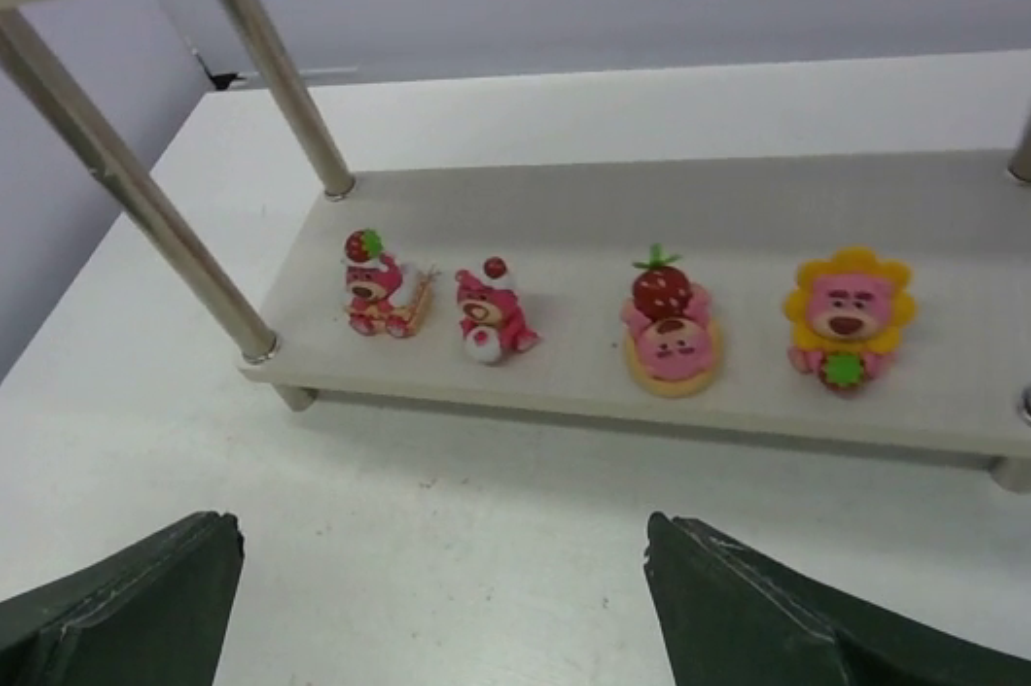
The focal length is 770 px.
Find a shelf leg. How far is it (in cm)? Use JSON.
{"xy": [4, 34], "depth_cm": 33.9}
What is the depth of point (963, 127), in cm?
53.6
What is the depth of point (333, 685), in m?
0.457
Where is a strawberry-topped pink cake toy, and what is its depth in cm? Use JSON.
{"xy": [674, 348], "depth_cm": 39.6}
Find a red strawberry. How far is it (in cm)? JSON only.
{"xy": [662, 290], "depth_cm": 40.0}
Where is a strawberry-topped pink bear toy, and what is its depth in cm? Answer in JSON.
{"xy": [384, 290], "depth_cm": 48.2}
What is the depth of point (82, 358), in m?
0.704
